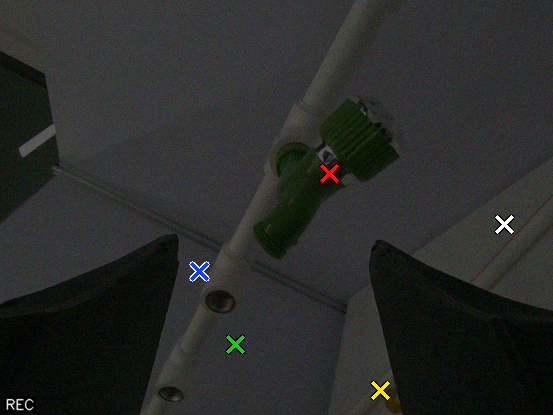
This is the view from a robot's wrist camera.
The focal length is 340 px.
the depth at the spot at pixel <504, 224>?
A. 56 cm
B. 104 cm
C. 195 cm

A

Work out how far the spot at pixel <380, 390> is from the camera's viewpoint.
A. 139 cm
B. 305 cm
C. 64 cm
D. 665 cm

C

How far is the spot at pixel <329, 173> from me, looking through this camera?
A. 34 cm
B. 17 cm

B

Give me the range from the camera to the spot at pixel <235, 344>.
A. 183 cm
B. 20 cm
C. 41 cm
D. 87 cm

D

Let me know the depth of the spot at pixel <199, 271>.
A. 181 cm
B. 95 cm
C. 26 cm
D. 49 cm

B

